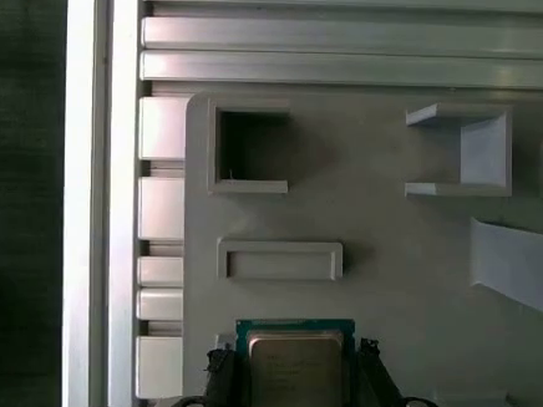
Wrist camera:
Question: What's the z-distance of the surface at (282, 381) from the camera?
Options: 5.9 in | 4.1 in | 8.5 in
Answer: 5.9 in

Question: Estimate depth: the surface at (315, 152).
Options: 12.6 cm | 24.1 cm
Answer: 24.1 cm

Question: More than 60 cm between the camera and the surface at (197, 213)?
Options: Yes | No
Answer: No

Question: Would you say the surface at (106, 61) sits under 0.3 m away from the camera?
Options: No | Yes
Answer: Yes

